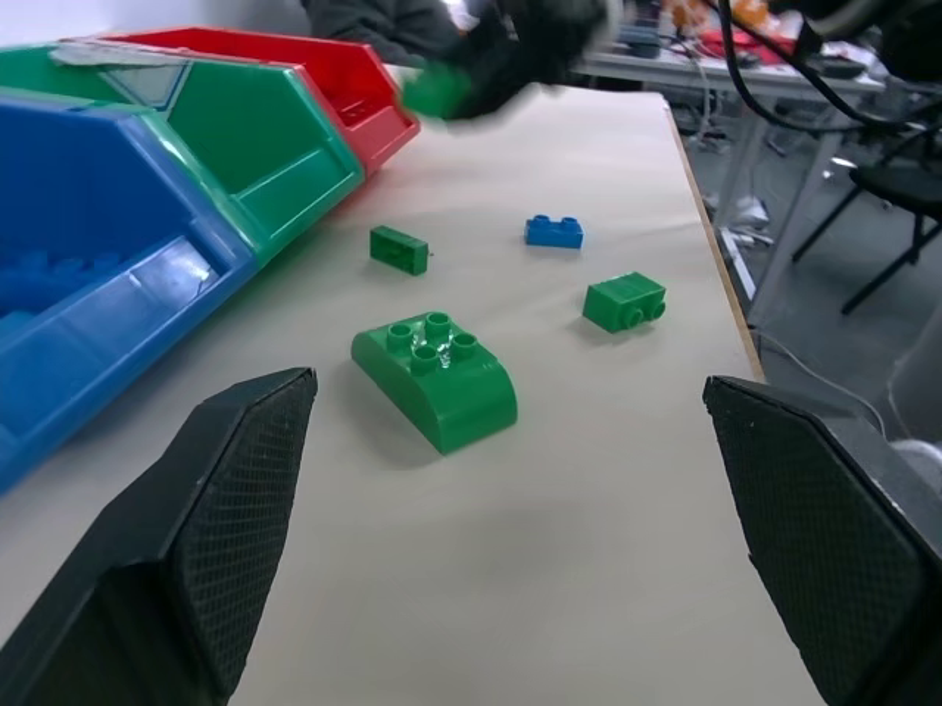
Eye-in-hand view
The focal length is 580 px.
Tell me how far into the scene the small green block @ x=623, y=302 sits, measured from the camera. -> approximately 25.0 cm
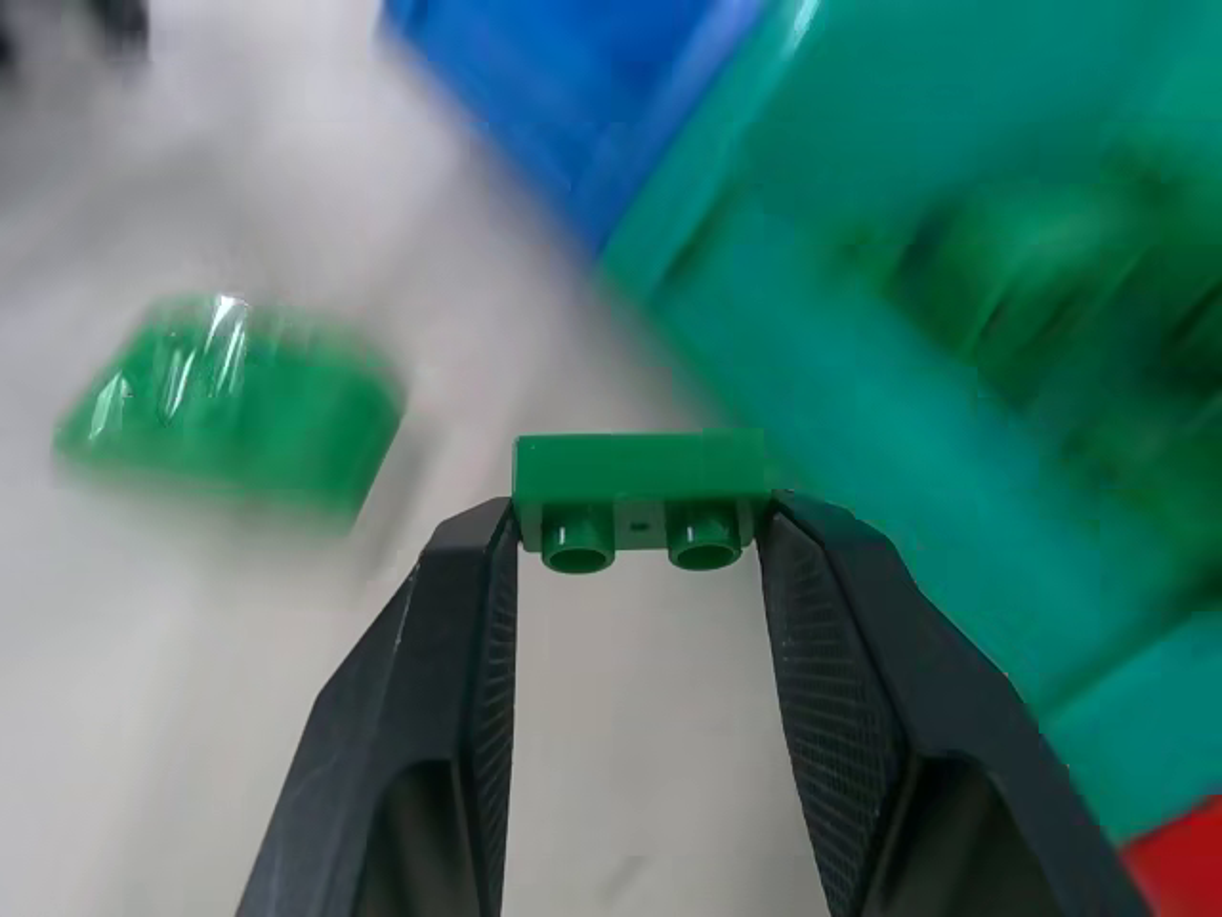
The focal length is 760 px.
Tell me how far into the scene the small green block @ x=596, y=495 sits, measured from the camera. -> approximately 9.3 cm
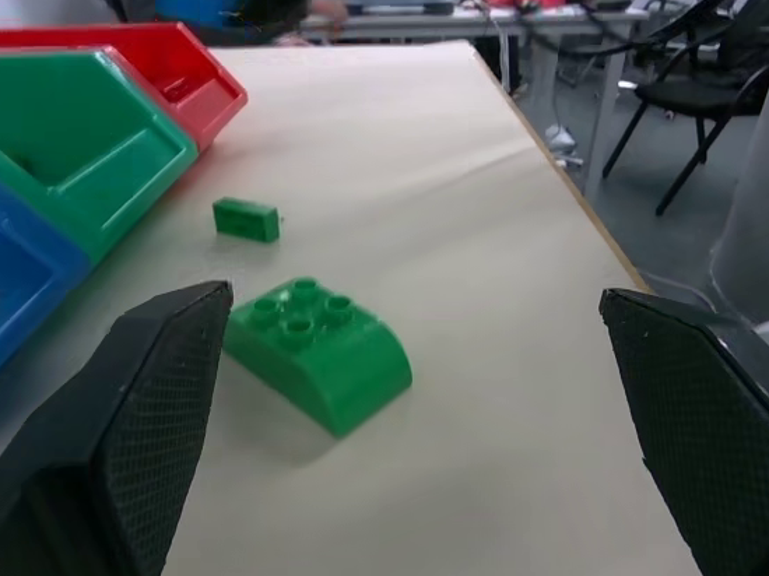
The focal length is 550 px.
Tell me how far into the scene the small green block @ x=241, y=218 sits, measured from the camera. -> approximately 26.1 cm
